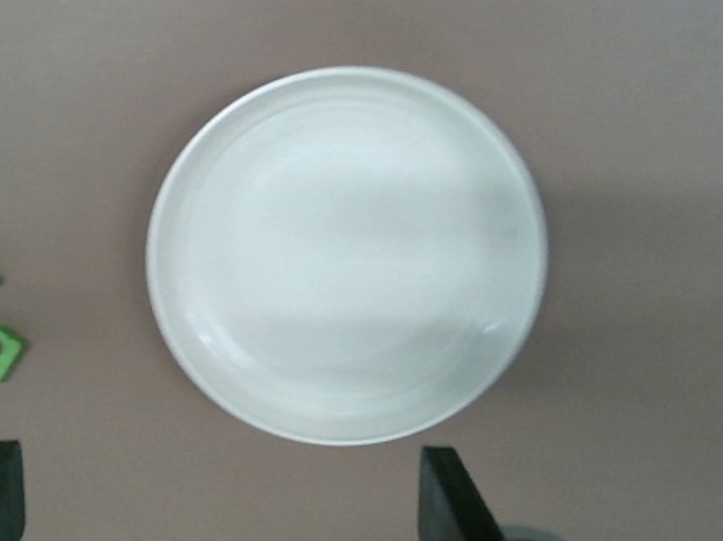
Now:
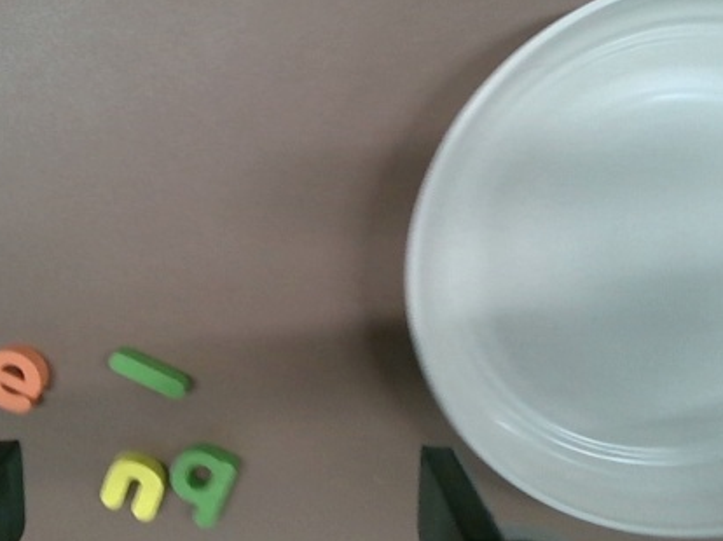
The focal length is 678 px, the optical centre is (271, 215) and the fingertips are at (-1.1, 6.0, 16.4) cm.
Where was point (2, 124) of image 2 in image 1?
out of view
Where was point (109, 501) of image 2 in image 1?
out of view
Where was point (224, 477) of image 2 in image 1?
[12, 351]
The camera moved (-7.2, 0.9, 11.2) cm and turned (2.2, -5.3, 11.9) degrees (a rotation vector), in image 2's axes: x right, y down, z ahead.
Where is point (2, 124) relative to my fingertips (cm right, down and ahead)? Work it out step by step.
Same point in image 1: out of view, so can't triangulate
Depth by eye ≈ 26.0 cm
Right of the camera = (x − centre x) × depth / focal length = (2 − 271) × 26.0 / 678 = -10.3 cm
Down from the camera = (y − centre y) × depth / focal length = (124 − 215) × 26.0 / 678 = -3.5 cm
From the fingertips = (right, down, depth) − fingertips = (-10.3, -3.5, 26.0) − (-1.1, 6.0, 16.4) = (-9.2, -9.5, 9.6) cm
Between the fingers? no
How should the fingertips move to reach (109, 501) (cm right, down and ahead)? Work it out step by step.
Same point in image 1: out of view, so can't triangulate
Depth by eye ≈ 27.8 cm
Right of the camera = (x − centre x) × depth / focal length = (109 − 271) × 27.8 / 678 = -6.6 cm
Down from the camera = (y − centre y) × depth / focal length = (501 − 215) × 27.8 / 678 = 11.7 cm
From the fingertips = (right, down, depth) − fingertips = (-6.6, 11.7, 27.8) − (-1.1, 6.0, 16.4) = (-5.5, 5.7, 11.4) cm
Between the fingers? no
